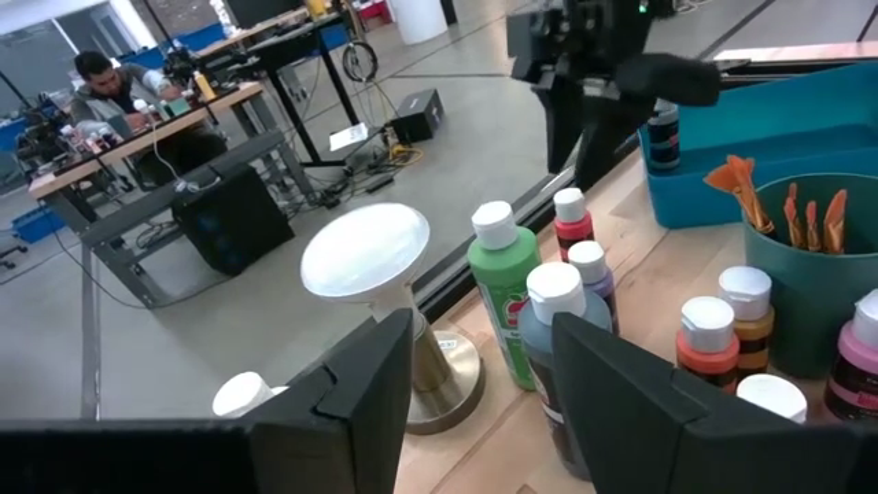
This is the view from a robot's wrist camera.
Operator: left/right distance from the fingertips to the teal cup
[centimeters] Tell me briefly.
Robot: The side-to-side move that centers the gripper on the teal cup is 20.1 centimeters right.
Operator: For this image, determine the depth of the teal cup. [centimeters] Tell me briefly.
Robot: From the lens, the teal cup is about 24.6 centimeters away.
